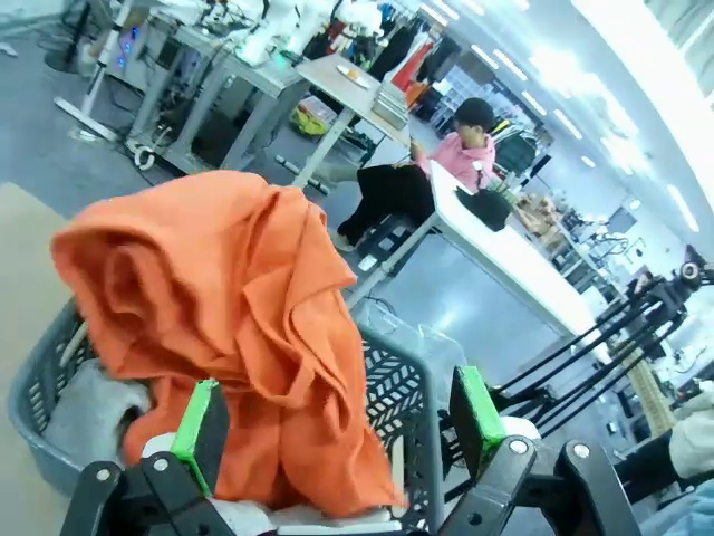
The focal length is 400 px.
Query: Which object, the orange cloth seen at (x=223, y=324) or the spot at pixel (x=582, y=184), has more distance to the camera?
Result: The spot at pixel (x=582, y=184).
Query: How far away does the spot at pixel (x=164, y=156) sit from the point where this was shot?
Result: 1.78 meters.
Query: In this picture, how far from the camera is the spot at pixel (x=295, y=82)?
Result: 1.73 meters.
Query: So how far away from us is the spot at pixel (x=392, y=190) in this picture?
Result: 2.28 meters.
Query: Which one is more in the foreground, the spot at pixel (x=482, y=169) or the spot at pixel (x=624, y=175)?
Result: The spot at pixel (x=482, y=169).
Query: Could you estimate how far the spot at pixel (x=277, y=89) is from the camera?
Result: 1.56 meters.
